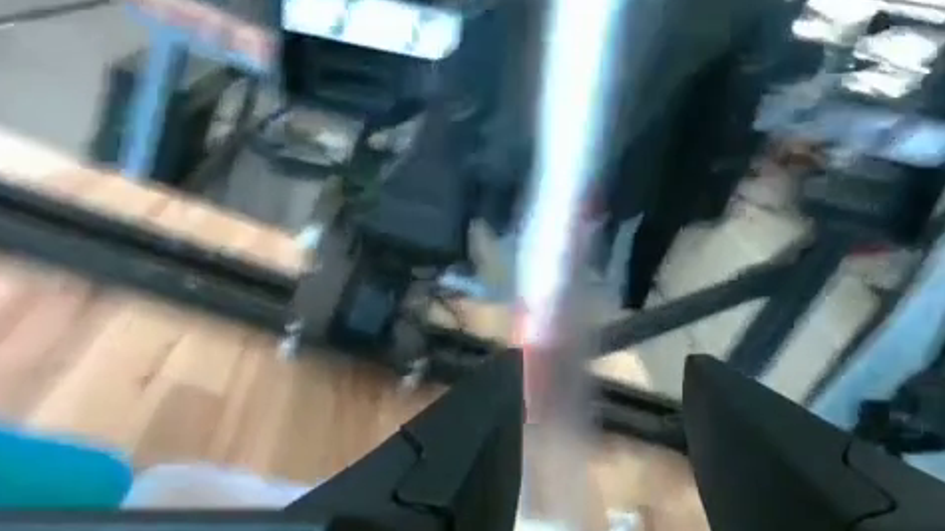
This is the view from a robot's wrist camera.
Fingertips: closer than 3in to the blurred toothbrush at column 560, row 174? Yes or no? yes
